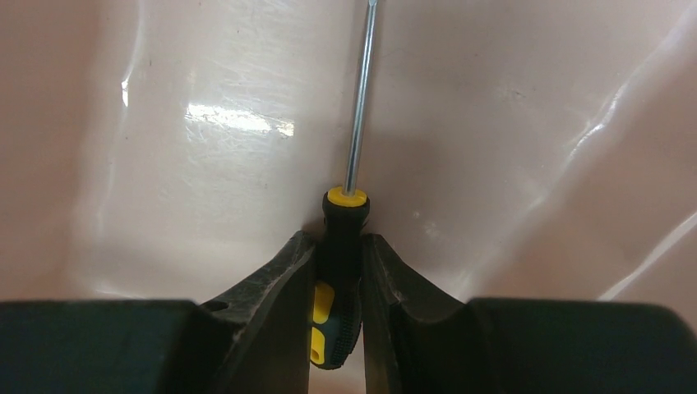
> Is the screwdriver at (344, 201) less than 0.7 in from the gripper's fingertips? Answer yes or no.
no
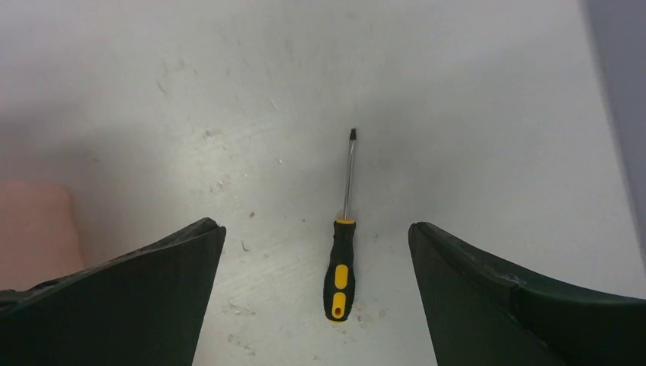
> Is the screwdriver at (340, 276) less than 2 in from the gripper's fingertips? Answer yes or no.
no
